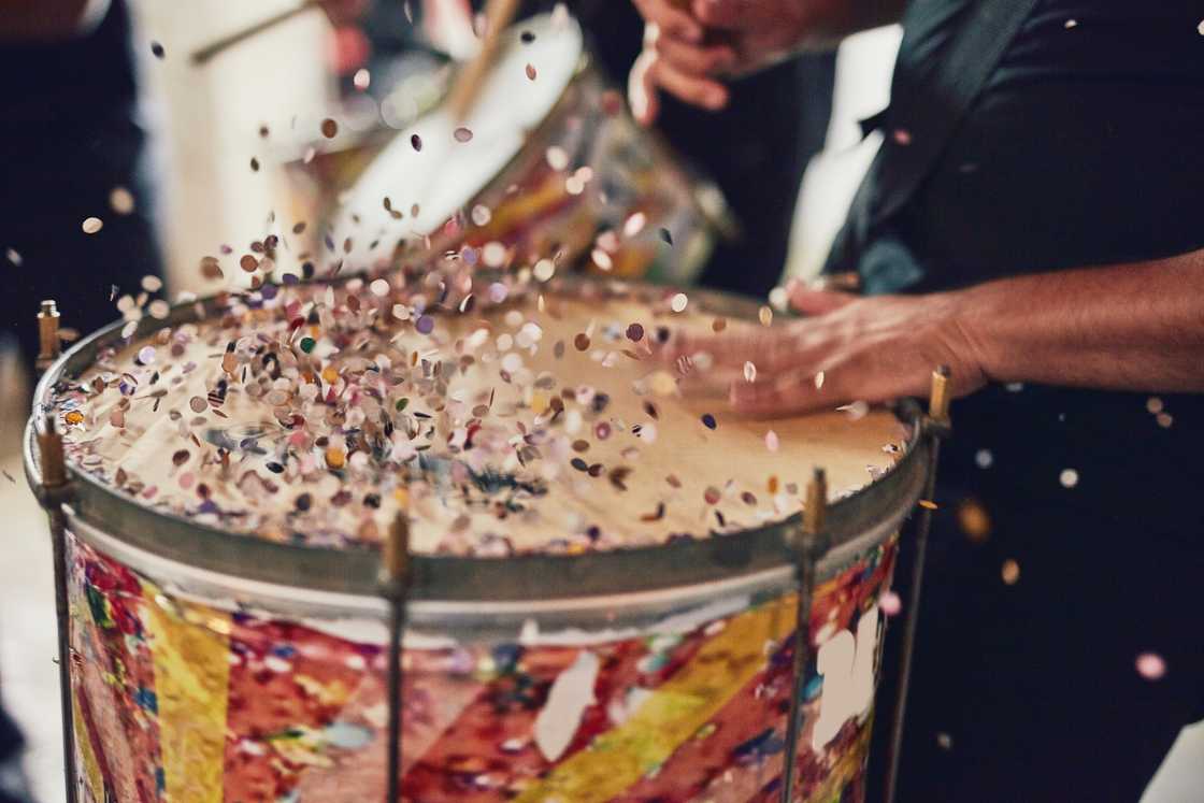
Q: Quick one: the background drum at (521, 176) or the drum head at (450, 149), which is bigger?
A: background drum
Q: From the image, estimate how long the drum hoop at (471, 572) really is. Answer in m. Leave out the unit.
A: 0.49
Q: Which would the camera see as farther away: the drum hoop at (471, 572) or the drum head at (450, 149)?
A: drum head
